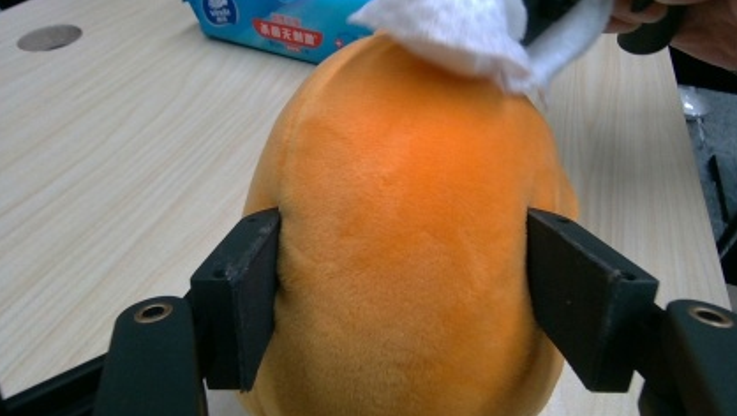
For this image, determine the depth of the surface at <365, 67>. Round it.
9 cm
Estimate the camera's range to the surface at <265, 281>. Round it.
8 cm
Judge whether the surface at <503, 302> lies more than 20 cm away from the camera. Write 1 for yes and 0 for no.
0
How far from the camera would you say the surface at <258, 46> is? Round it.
31 cm
